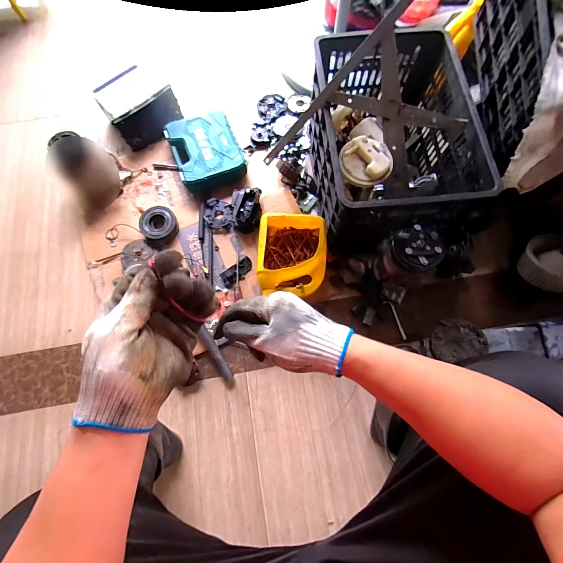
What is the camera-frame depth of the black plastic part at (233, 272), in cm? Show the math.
Edges: (222, 282), (251, 261)
Real size across the line of sight ≈ 10.2 cm
Apparent size = sqrt((251 - 222)^2 + (282 - 261)^2) = 36 px
Focal length ≈ 300 px
Depth = focal length * real size / apparent size = 300 * 10.2 / 36 = 85.0 cm
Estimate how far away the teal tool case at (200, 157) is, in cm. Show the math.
Edges: (189, 117), (215, 188)
Real size across the line of sight ≈ 23.8 cm
Apparent size = sqrt((215 - 189)^2 + (188 - 117)^2) = 76 px
Depth = focal length * real size / apparent size = 300 * 23.8 / 76 = 93.9 cm
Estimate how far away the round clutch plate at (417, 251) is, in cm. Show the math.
Edges: (390, 248), (445, 248)
Real size across the line of sight ≈ 12.7 cm
Apparent size = 445 - 390 = 55 px
Depth = focal length * real size / apparent size = 300 * 12.7 / 55 = 69.3 cm
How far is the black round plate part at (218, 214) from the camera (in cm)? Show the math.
Edges: (215, 198), (215, 230)
Real size across the line of sight ≈ 9.6 cm
Apparent size = 230 - 198 = 32 px
Depth = focal length * real size / apparent size = 300 * 9.6 / 32 = 90.0 cm
